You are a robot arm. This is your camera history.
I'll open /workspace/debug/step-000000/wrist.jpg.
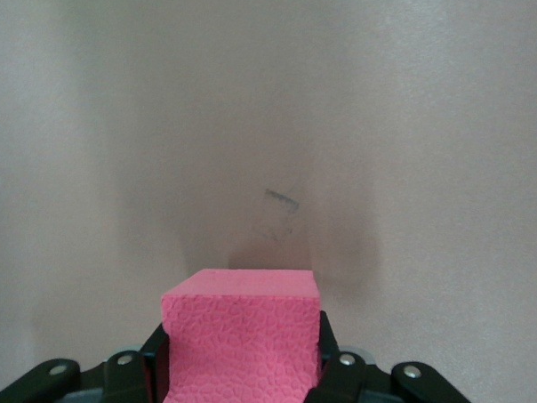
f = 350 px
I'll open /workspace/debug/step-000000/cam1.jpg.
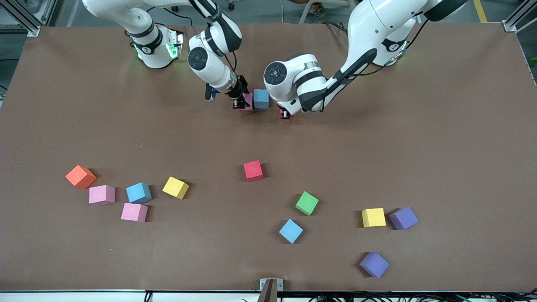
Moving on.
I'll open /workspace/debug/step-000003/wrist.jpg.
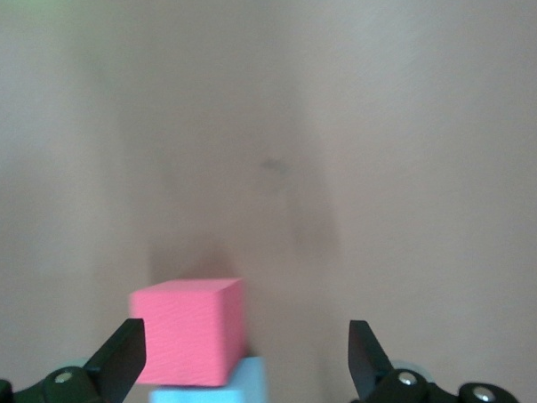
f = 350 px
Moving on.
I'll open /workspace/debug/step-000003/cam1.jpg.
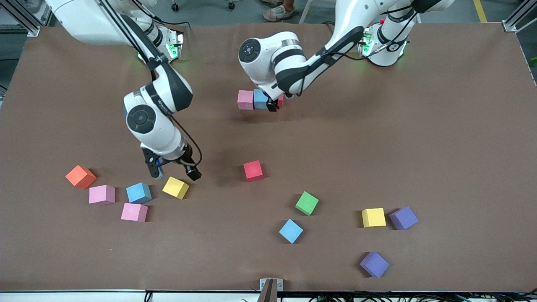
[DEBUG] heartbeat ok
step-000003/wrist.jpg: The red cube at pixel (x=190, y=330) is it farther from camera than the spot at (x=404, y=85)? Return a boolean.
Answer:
False
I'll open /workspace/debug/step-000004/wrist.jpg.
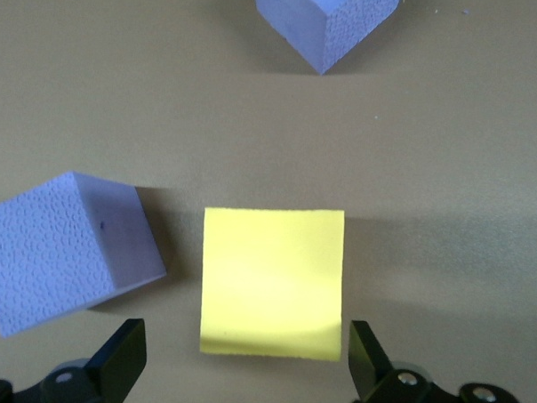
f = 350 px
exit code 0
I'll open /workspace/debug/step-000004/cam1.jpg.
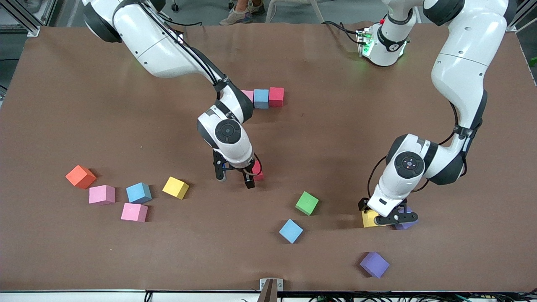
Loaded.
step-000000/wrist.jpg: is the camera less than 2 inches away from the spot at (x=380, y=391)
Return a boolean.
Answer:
False
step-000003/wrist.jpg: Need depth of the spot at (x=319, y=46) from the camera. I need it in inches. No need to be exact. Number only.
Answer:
11
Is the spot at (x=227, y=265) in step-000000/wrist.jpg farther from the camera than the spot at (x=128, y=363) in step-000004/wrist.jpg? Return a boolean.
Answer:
True
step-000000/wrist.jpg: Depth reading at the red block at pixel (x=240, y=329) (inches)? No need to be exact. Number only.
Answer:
5
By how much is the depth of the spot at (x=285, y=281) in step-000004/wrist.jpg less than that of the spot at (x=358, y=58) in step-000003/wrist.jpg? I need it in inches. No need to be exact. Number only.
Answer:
5
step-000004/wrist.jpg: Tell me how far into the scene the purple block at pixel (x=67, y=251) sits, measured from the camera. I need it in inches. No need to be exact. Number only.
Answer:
6
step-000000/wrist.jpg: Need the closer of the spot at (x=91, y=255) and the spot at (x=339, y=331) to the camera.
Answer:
spot at (x=339, y=331)
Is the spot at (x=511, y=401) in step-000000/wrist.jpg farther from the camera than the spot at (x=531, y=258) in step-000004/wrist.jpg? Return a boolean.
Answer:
False
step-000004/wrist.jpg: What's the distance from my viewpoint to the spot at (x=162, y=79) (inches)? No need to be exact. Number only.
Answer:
9
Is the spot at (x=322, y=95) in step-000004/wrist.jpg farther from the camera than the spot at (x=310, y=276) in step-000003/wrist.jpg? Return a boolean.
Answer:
False
